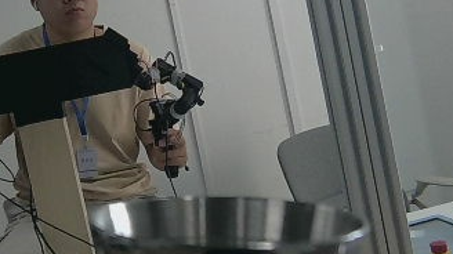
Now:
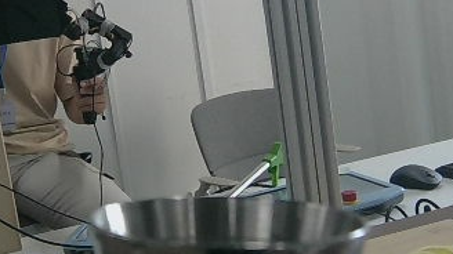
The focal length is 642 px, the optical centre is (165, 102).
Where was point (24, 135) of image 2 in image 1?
[106, 182]
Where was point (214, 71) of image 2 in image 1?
[302, 103]
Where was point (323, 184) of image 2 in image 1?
[395, 250]
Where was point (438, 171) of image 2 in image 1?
out of view
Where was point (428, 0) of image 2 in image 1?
out of view
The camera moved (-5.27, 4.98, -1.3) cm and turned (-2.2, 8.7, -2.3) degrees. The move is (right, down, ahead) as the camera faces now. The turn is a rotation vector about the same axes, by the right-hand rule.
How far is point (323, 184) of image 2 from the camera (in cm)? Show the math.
Match in image 1: (395, 250)
Lens distortion: small
With the camera's turn undone = (395, 250) rotated by (2.2, -8.7, 2.3) degrees = (283, 226)
Disparity in y = 226 - 184 = 42 px
Pixels from centre = 226 - 102 = 124 px
Depth = (focal length * move down - pixels from centre * move ahead) / disparity = (642 * 4.98 - 124 * (-1.3)) / 42 = (3197.16 - (-161.2)) / 42 = 3358.36 / 42 = 80.0 cm
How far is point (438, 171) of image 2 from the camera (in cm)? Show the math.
Match in image 1: out of view, so can't triangulate
Depth by eye ~ 139.6 cm
